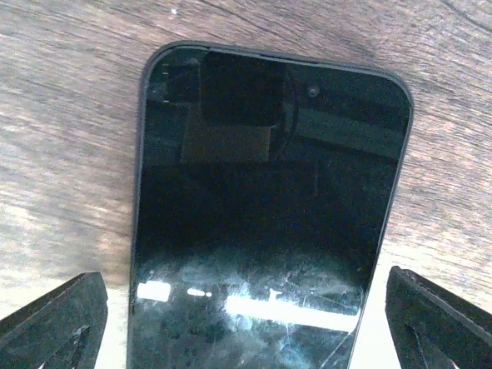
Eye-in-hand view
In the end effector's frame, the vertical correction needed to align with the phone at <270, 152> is 3.9 centimetres up.
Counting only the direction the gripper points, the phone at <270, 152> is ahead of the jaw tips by 1.1 centimetres.
